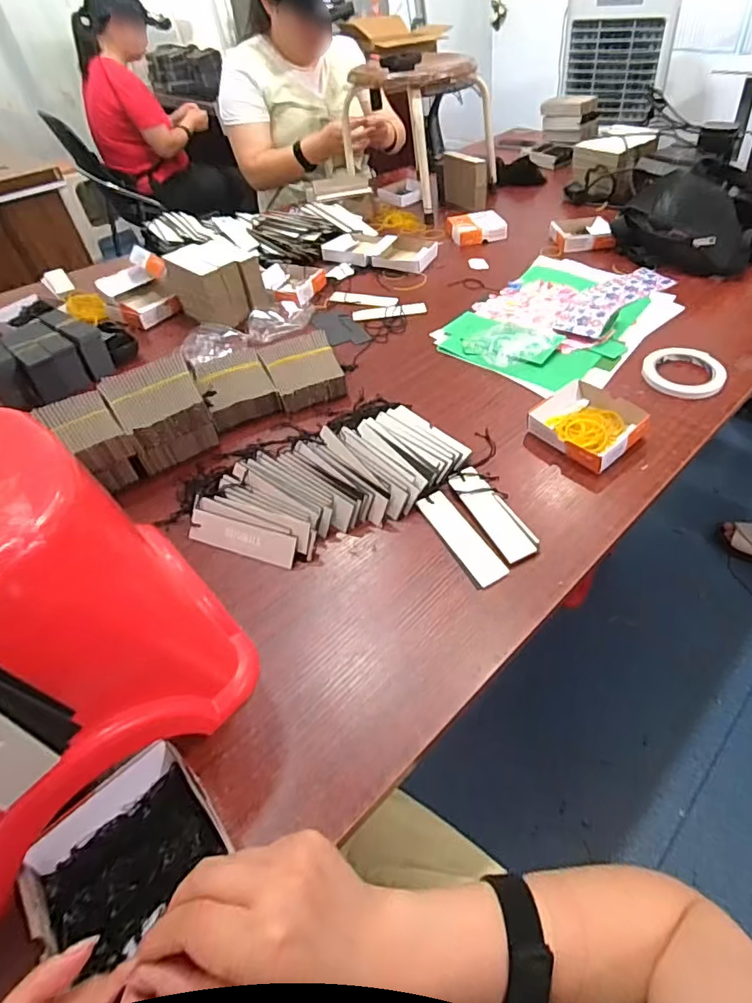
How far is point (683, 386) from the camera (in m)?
0.738
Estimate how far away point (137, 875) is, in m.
0.334
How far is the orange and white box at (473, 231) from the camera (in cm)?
116.4
